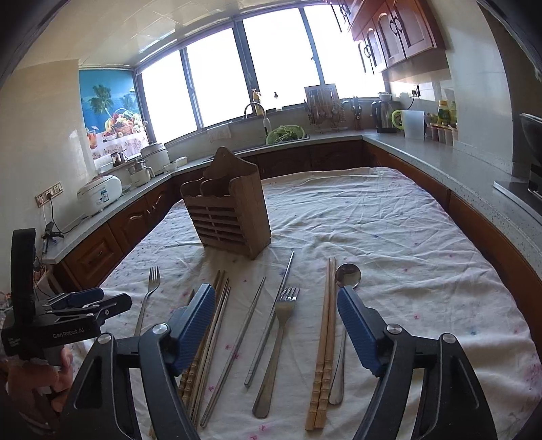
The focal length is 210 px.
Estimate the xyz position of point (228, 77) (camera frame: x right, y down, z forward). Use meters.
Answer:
(-0.480, -1.579, 1.650)

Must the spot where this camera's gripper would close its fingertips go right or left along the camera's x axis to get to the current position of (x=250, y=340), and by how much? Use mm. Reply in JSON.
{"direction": "left", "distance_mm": 30}

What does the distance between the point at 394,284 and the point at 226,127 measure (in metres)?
1.924

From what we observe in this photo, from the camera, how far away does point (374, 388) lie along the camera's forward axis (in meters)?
0.132

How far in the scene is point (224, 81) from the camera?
5.502 ft

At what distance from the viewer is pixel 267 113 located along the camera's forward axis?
5.396 ft

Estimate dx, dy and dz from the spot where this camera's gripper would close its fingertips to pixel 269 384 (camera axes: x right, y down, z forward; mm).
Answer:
(-7, 111, 33)

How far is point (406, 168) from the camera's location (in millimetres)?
613

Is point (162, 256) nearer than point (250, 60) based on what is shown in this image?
Yes

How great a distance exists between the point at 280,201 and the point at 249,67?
185.8 cm

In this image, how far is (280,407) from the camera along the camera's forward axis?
140 millimetres

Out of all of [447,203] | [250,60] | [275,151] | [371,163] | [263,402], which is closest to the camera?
[263,402]

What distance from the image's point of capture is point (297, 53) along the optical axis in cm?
143.8

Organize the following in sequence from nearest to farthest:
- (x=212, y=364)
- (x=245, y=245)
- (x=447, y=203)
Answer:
1. (x=212, y=364)
2. (x=245, y=245)
3. (x=447, y=203)

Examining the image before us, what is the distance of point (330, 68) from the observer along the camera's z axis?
147.3 centimetres

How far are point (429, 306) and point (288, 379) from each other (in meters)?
0.178

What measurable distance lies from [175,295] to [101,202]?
4.111ft

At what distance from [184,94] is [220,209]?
2249 mm

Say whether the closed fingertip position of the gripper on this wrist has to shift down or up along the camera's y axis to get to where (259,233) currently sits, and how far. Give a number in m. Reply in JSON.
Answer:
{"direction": "up", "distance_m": 0.034}

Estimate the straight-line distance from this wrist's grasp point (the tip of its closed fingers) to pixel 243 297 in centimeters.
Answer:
16.5

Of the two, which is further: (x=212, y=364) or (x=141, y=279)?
(x=141, y=279)

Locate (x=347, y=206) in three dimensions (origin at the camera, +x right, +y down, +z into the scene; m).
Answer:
(0.158, -0.056, 0.439)

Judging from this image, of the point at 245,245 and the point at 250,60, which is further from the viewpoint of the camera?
the point at 250,60

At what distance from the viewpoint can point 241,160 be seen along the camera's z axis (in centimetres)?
33.7

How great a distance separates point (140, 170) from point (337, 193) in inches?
61.14

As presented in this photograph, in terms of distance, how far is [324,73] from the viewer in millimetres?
1511

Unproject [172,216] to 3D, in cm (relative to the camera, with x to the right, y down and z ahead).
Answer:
(-35.3, -5.3, 65.5)
